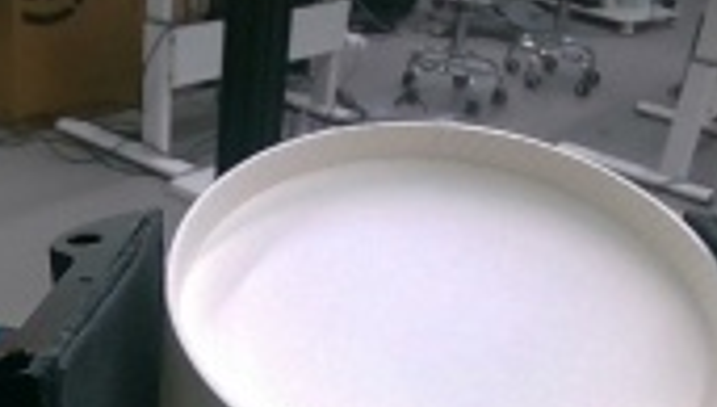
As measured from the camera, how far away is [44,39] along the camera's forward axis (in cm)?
251.5

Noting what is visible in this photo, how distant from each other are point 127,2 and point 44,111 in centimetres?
40.0

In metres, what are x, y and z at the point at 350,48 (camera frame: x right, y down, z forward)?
(-0.036, -0.618, 3.713)

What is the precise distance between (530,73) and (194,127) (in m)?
1.640

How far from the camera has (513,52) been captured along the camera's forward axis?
3944 mm

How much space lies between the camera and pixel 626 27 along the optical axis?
468.5cm

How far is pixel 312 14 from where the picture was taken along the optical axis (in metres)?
2.719

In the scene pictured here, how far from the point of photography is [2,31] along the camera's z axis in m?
2.471

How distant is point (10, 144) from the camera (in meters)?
2.481

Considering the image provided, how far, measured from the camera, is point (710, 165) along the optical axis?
2.980 meters

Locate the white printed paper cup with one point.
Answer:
[450,396]

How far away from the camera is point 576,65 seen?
3.915 metres

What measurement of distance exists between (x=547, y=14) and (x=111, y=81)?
7.866 ft

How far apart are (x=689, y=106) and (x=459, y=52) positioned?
135.1 cm

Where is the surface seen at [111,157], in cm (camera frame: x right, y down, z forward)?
(-67.6, -12.4, 248.8)
